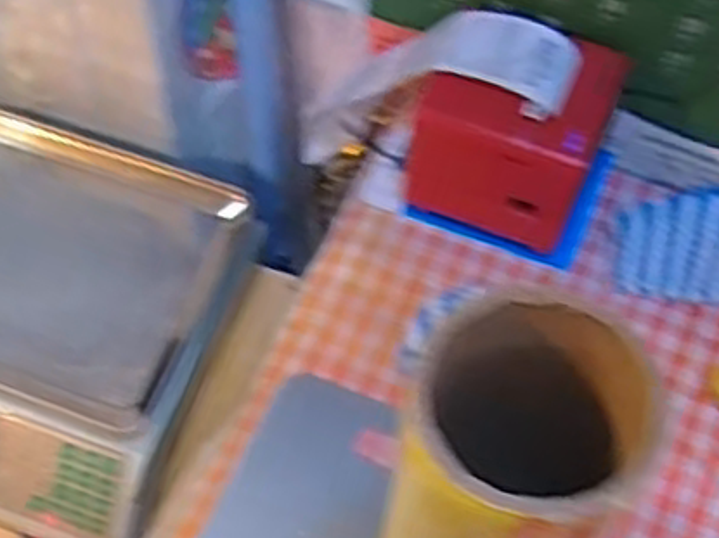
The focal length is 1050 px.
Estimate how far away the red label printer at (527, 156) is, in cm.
76.5
